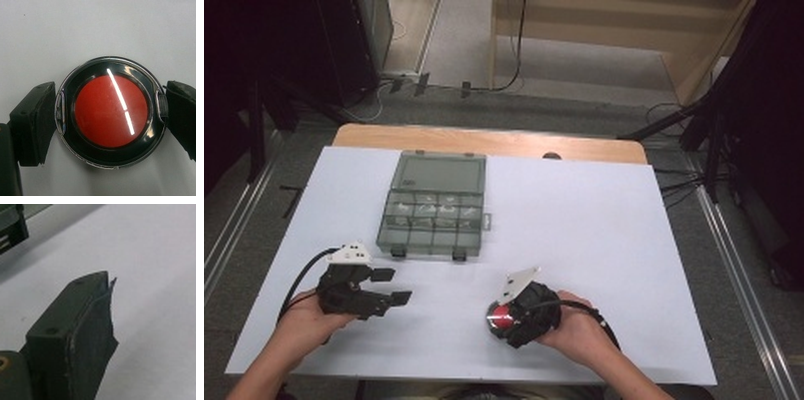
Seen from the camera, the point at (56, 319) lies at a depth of 8 cm.
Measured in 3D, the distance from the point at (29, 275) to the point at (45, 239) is 2 cm.
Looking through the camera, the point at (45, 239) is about 16 cm away.
